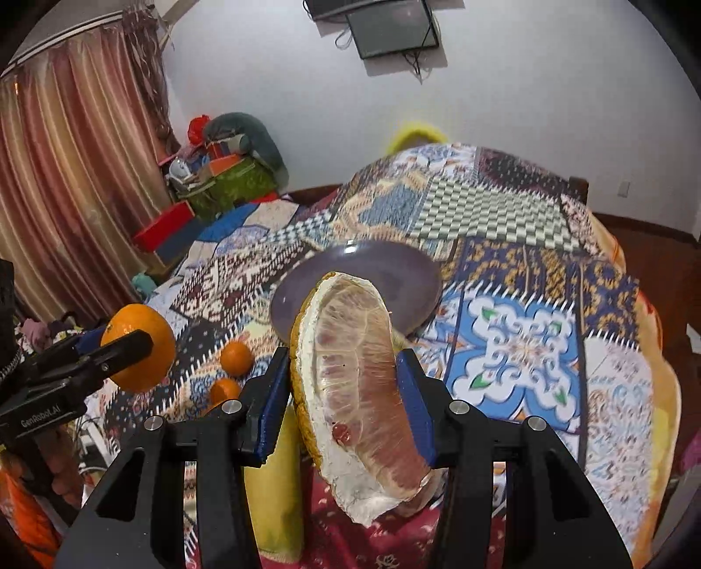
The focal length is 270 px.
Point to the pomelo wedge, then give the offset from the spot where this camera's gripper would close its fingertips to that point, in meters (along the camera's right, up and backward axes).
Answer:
[359, 385], offset (0.006, -0.002, 0.023)

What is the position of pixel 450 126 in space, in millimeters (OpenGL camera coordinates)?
(548, 837, -1120)

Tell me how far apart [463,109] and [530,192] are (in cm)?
96.5

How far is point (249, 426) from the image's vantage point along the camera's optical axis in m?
0.068

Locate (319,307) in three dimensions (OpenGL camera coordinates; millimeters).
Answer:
(-10, -7, -115)

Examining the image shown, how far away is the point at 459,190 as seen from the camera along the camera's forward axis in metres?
0.458

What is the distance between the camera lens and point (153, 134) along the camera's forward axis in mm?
1394

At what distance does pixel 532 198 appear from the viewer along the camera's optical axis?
0.395m

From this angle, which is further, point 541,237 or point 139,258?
point 139,258

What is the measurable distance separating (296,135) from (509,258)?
1.576 meters

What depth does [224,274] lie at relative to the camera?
0.451 m

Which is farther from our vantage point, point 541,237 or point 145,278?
point 145,278

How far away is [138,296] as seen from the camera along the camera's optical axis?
147.7 centimetres

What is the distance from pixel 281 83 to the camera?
1.233 metres

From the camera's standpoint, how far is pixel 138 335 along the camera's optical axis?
133mm

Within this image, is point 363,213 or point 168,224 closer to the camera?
point 363,213

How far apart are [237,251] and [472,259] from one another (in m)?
0.408

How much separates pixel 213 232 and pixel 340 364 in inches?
41.90
